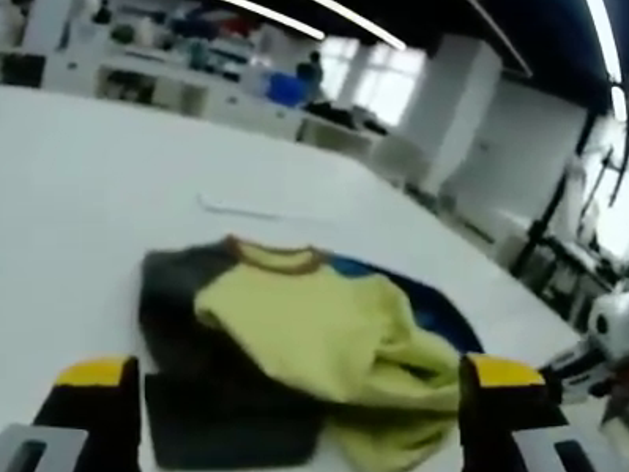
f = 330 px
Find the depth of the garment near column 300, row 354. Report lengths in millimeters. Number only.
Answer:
242
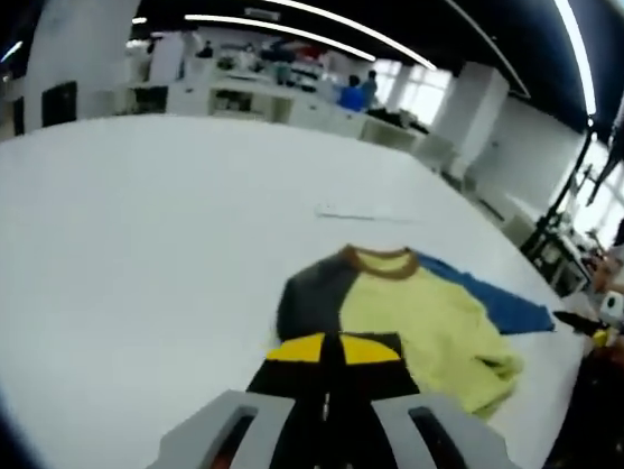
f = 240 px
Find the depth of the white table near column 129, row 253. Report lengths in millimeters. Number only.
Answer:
232
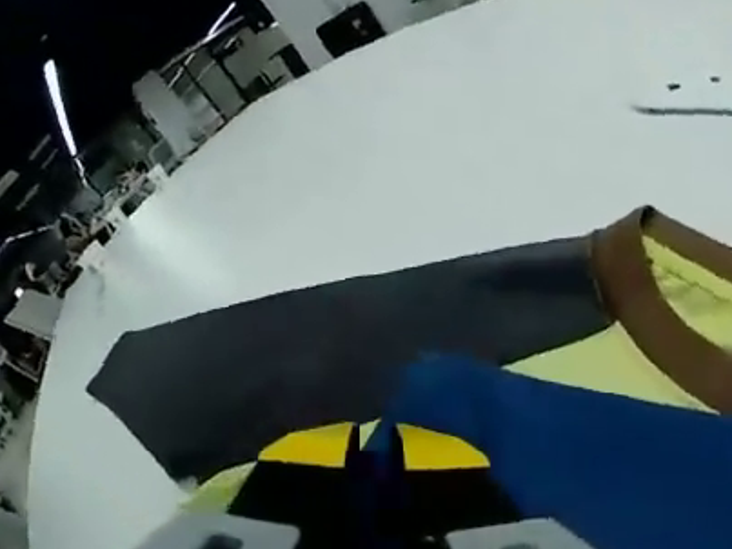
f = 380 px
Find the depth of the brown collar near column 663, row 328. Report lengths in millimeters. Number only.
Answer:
94
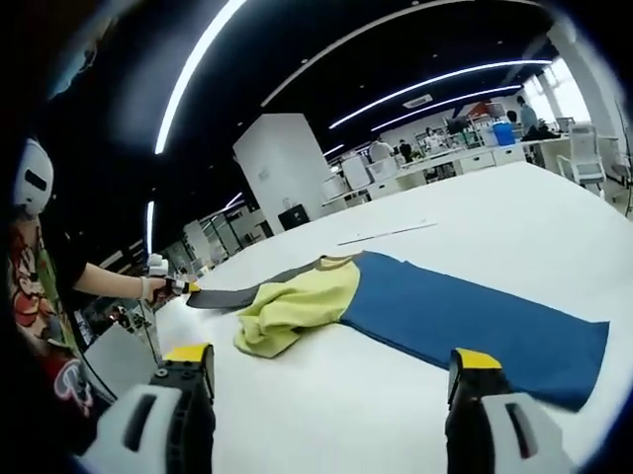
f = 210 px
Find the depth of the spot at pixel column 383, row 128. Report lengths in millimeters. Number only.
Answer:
5546
